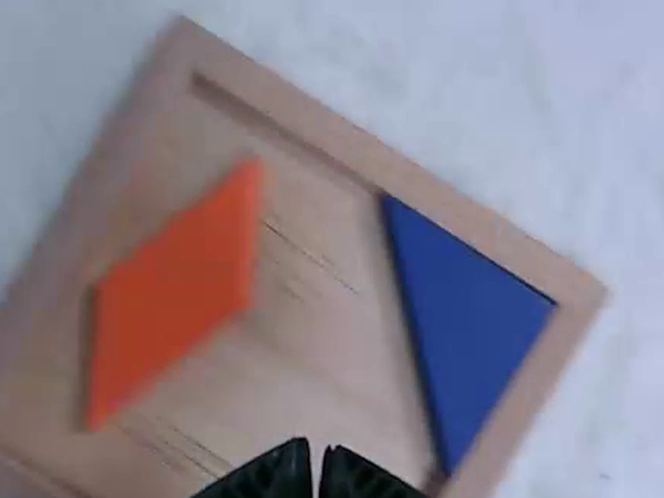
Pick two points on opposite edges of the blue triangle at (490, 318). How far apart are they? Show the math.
Actual size ≈ 3.6 cm
Opposite edges: (410, 337), (555, 303)
Size in the image = √((555 − 410)² + (337 − 303)²) = 149 px
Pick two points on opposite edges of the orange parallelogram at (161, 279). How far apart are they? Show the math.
Actual size ≈ 2.9 cm
Opposite edges: (135, 247), (208, 336)
Size in the image = √((208 − 135)² + (336 − 247)²) = 115 px
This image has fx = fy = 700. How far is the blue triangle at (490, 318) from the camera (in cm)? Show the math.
Distance = focal length × actual size / size in the image = 700 × 3.6 / 149 = 16.9 cm
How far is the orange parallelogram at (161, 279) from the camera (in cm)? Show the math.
Distance = focal length × actual size / size in the image = 700 × 2.9 / 115 = 17.7 cm
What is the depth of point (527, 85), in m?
0.18
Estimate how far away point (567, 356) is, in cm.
17.4
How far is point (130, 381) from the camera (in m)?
0.17
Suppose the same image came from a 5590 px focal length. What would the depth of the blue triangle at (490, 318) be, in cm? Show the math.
Distance = focal length × actual size / size in the image = 5590 × 3.6 / 149 = 135.1 cm
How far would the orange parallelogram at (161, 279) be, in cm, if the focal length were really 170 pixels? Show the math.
Distance = focal length × actual size / size in the image = 170 × 2.9 / 115 = 4.3 cm
